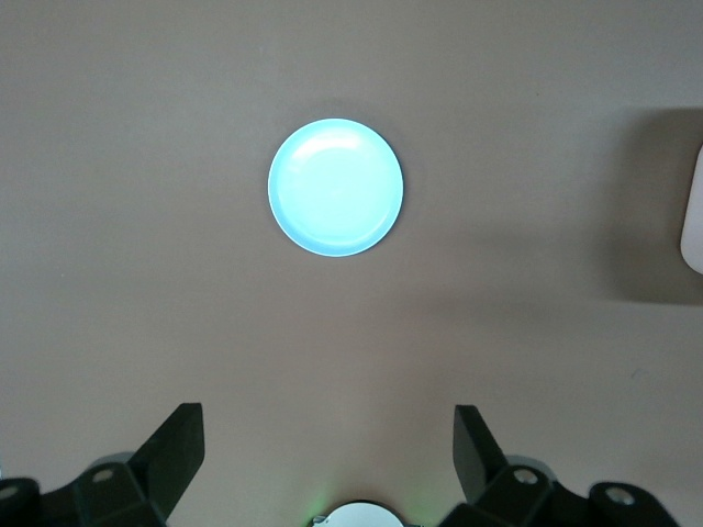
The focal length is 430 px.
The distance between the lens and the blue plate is 23.0 inches.
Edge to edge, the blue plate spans 7.2 inches.
